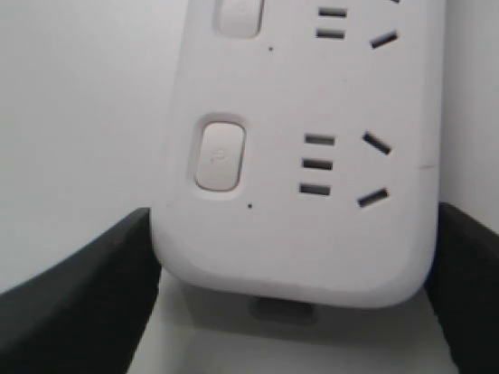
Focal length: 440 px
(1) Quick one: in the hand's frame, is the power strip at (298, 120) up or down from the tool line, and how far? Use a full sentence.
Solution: The up/down offset of the power strip at (298, 120) from the tool axis, in the gripper's frame, is 1.4 inches up.
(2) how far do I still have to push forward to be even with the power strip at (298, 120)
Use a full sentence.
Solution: Measured along the approach axis, the fingertips are short of the power strip at (298, 120) by 0.2 inches.
